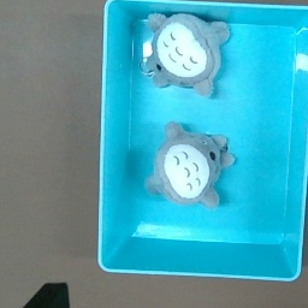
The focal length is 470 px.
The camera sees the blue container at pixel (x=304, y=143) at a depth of 53.1 centimeters.
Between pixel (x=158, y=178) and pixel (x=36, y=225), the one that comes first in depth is pixel (x=158, y=178).
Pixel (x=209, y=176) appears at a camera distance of 57.6 centimeters.
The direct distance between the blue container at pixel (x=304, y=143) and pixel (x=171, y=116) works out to 19.3 centimeters.
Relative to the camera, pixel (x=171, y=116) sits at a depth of 64.1 centimeters.
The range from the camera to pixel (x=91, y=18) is 64.2 centimeters.
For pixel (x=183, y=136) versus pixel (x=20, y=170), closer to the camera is pixel (x=183, y=136).
